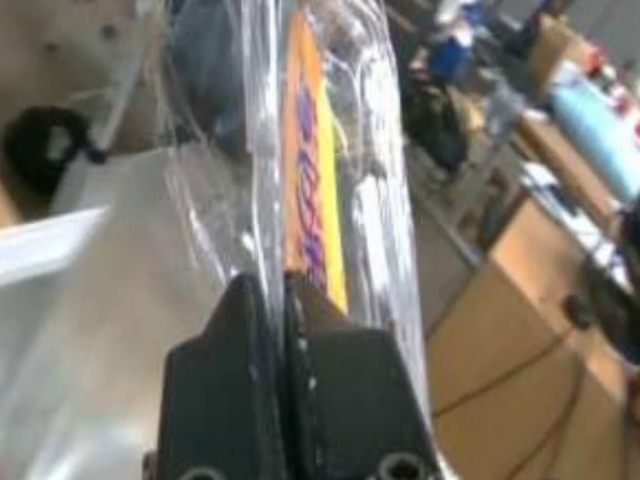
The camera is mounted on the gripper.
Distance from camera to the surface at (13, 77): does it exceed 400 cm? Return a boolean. false
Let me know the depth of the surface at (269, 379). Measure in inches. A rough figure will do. approximately 5 in
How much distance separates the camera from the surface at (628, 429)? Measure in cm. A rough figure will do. approximately 149 cm
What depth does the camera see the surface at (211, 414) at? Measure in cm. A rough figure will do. approximately 11 cm
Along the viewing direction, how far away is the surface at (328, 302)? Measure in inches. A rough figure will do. approximately 5 in
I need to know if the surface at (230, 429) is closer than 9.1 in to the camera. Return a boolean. true
